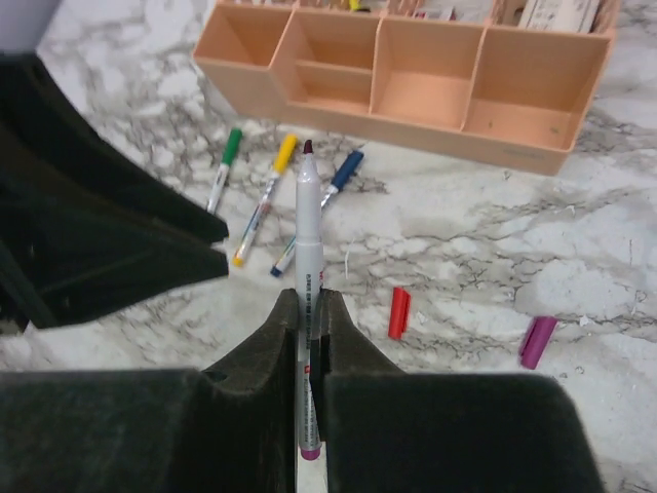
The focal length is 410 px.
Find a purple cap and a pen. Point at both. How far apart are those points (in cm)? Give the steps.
Purple cap: pixel (541, 328), depth ≈ 30.2 cm
Pen: pixel (288, 144), depth ≈ 40.1 cm
Offset in the image plane ≈ 25.8 cm
Depth offset = 40.1 − 30.2 = 9.9 cm
Total distance = √(offset in the image plane² + depth offset²) = √(25.8² + 9.9²) = 27.6 cm
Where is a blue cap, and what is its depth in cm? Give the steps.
Location: (354, 158)
Edges: (335, 186), (360, 151)
Apparent size = √((360 − 335)² + (186 − 151)²) = 43 px
Physical size ≈ 4.0 cm
Distance = focal length × physical size / apparent size = 410 × 4.0 / 43 = 38.1 cm
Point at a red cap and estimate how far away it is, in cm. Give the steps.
Location: (400, 307)
Edges: (396, 339), (402, 289)
Apparent size = √((402 − 396)² + (339 − 289)²) = 50 px
Physical size ≈ 4.1 cm
Distance = focal length × physical size / apparent size = 410 × 4.1 / 50 = 33.6 cm
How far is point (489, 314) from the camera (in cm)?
32.3
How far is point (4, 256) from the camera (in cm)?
15.1
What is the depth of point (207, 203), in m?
0.409
